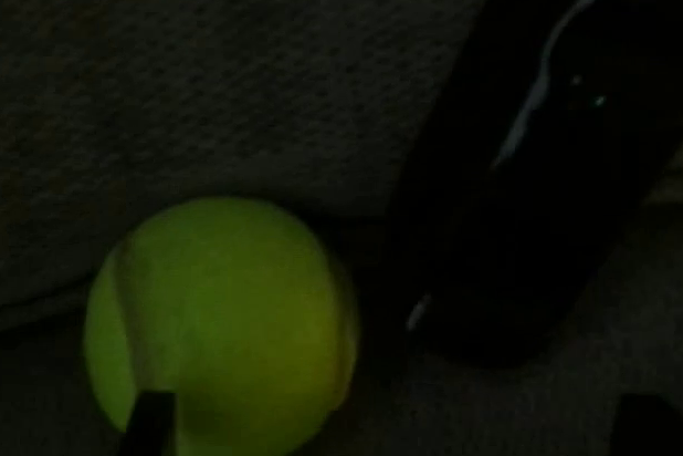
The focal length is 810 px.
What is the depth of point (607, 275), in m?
0.195
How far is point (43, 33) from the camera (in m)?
0.160
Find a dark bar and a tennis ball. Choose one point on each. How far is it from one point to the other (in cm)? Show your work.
Dark bar: pixel (586, 144), depth ≈ 15.4 cm
Tennis ball: pixel (233, 320), depth ≈ 16.1 cm
Offset in the image plane ≈ 7.5 cm
Depth offset = 16.1 - 15.4 = 0.7 cm
Distance = sqrt(offset in the image plane^2 + depth offset^2) = sqrt(7.5^2 + 0.7^2) = 7.5 cm
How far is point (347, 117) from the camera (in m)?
0.172
